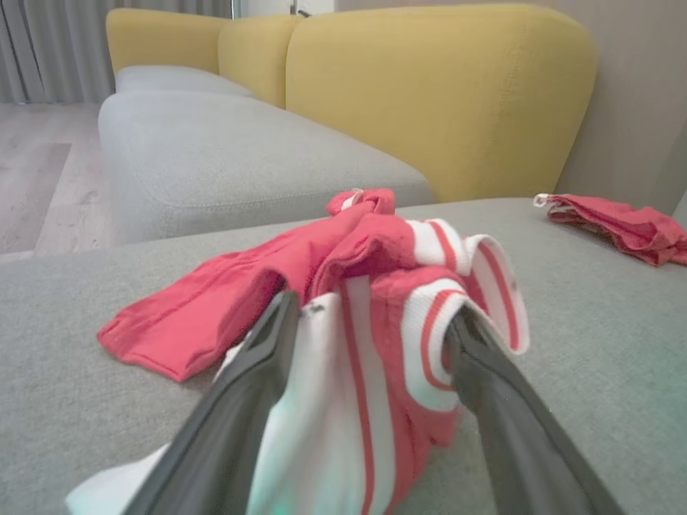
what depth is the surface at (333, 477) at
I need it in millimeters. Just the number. 108
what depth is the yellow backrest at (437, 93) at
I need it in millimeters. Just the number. 747
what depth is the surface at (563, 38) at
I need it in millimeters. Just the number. 625
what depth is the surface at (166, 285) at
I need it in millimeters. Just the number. 247
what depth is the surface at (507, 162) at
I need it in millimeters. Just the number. 692
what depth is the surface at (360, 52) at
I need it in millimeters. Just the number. 983
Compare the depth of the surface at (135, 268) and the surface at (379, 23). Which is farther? surface at (379, 23)
